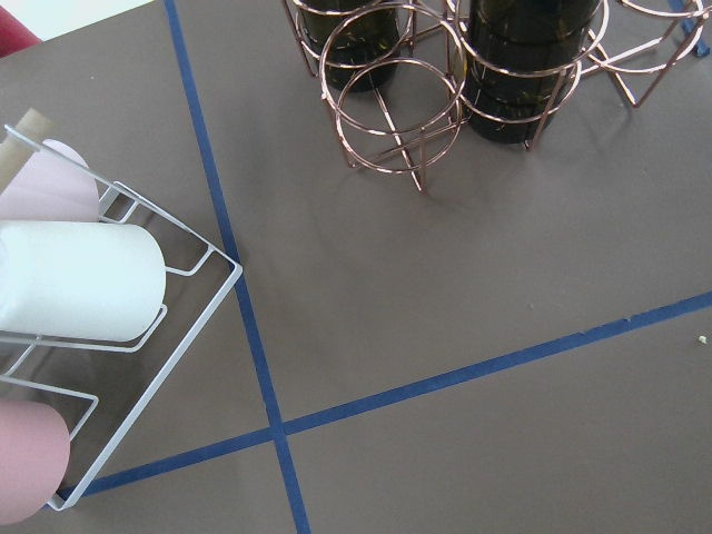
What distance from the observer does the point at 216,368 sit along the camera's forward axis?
393 millimetres

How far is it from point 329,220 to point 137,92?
210 mm

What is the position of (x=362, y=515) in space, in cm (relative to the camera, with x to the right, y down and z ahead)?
(0.4, 17.1, 36.1)

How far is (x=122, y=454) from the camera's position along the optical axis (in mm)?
390

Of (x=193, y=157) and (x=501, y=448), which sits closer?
(x=501, y=448)

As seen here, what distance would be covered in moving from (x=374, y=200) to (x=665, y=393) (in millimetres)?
246

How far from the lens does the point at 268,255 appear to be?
406 millimetres

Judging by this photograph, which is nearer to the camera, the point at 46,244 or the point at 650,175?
the point at 46,244

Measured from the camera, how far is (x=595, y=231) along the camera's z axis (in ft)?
1.241

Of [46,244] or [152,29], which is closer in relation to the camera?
[46,244]

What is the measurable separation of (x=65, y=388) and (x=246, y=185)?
214 millimetres

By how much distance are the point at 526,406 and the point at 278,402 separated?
0.583 feet

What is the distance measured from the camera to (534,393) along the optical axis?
0.362 metres

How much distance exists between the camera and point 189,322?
0.403 metres

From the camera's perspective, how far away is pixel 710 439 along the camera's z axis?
0.343 meters

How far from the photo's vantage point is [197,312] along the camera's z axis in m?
0.404

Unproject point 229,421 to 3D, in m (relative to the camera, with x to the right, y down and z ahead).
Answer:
(-0.094, 0.112, 0.385)

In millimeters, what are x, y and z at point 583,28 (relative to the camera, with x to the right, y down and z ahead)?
(130, -139, 296)

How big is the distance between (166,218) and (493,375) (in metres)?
0.277

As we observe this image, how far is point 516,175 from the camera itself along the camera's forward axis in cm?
39.4

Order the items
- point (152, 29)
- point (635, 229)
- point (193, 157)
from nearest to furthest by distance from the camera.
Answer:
point (635, 229) < point (193, 157) < point (152, 29)

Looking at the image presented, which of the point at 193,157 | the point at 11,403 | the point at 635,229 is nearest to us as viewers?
the point at 11,403

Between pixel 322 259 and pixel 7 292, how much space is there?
8.13 inches
